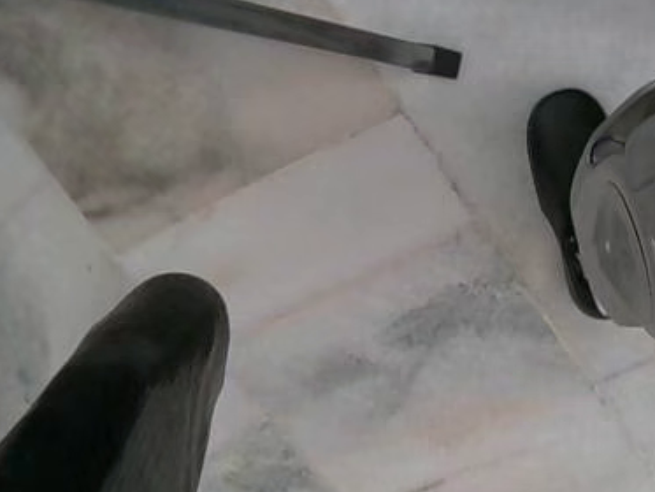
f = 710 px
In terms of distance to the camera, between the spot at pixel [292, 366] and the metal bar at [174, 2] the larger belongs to the spot at pixel [292, 366].
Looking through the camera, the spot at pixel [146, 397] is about 7.2 cm away.
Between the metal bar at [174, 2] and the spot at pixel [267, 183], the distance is 22.7 cm.
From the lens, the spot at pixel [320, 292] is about 61.6 cm away.
